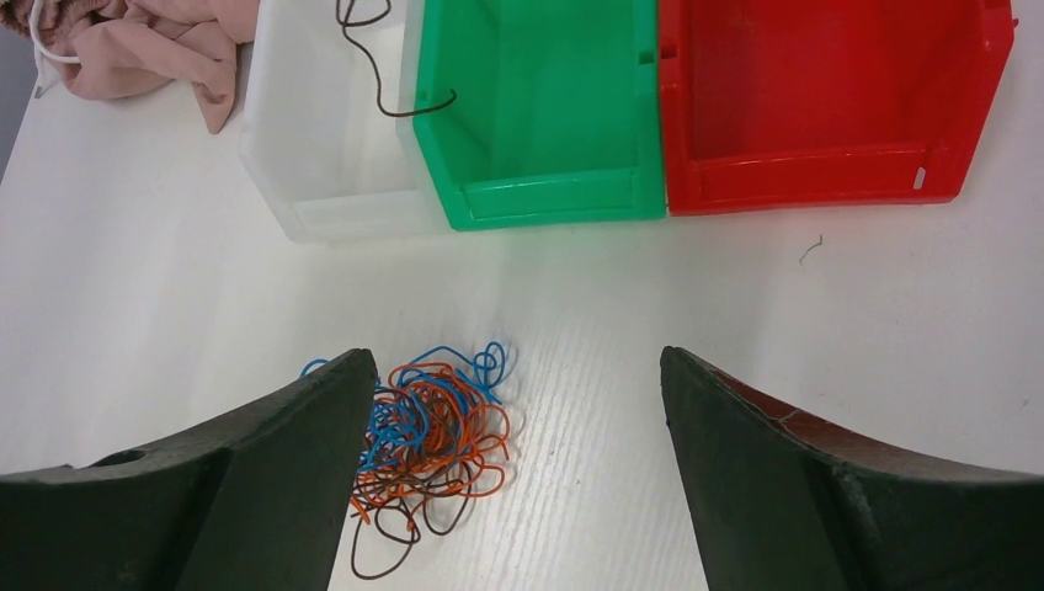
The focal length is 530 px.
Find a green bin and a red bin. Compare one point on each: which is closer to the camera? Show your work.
Green bin: pixel (543, 198), depth ≈ 28.1 cm
Red bin: pixel (802, 185), depth ≈ 24.1 cm
Compare the depths: 24.1 < 28.1
Answer: red bin
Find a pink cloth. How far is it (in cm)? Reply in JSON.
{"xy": [136, 51], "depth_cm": 41.4}
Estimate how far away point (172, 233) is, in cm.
43.7
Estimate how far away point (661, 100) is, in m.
0.230
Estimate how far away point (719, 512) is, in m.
0.105
